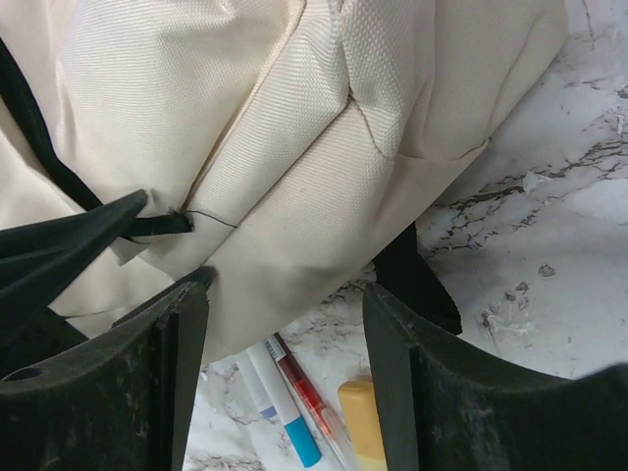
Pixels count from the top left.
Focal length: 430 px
to avoid bumping into the bag @ [224, 98], should the gripper go left or right?
A. right
B. left
A
When the bag @ [224, 98] is moved to the black strap @ [410, 275], does it go right or left in the photo?
A. right
B. left
A
Image-space vertical direction needed to move the black strap @ [410, 275] onto the bag @ [224, 98]: up or down?
A. up
B. down
A
